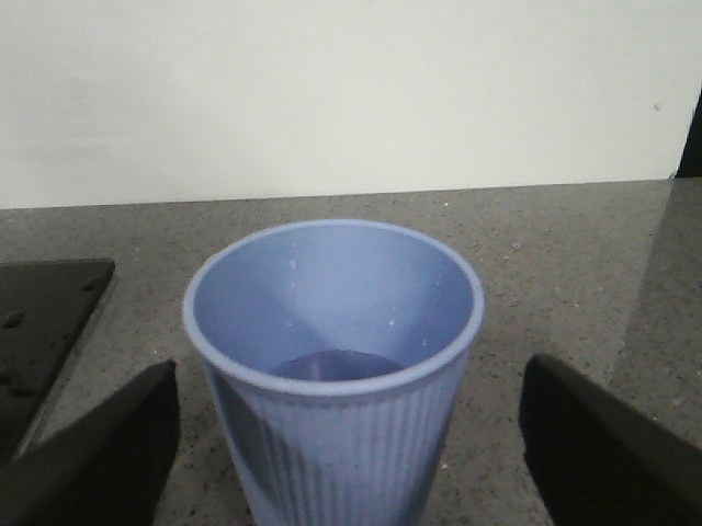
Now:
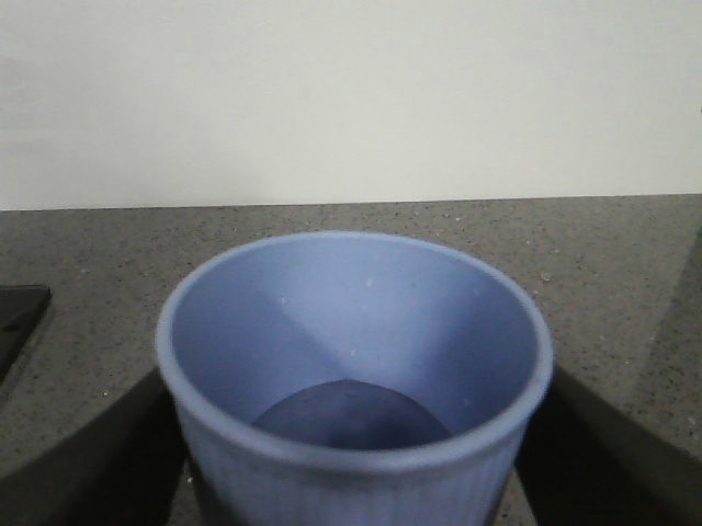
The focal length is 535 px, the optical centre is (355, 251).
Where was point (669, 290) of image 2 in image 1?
[620, 254]
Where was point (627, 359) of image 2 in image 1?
[576, 304]
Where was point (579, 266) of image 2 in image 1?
[546, 238]
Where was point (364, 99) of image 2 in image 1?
[363, 105]
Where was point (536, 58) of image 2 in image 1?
[507, 66]
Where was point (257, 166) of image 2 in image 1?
[275, 163]
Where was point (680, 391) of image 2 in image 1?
[616, 324]
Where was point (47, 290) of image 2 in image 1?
[112, 262]
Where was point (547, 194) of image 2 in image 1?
[525, 183]
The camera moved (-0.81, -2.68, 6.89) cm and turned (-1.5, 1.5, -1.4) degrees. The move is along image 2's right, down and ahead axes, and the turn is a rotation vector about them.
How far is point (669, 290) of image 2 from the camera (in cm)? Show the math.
Match in image 1: (620, 254)
Lens distortion: small
With the camera's turn undone = (620, 254) rotated by (1.5, -1.5, 1.4) degrees = (603, 246)
Parallax in x = 603 − 669 = -66 px
Pixels from centre = 603 − 355 = 248 px
Depth = (focal length × move right − pixels from centre × move ahead) / parallax = (535 × (-0.81) − 248 × 6.89) / (-66) = (-433.35 − 1708.72) / (-66) = -2142.07 / (-66) = 32.5 cm
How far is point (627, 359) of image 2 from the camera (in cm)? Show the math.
Match in image 1: (576, 304)
Lens distortion: small
With the camera's turn undone = (576, 304) rotated by (1.5, -1.5, 1.4) degrees = (558, 295)
Parallax in x = 558 − 627 = -69 px
Pixels from centre = 558 − 355 = 203 px
Depth = (focal length × move right − pixels from centre × move ahead) / parallax = (535 × (-0.81) − 203 × 6.89) / (-69) = (-433.35 − 1398.67) / (-69) = -1832.02 / (-69) = 26.6 cm
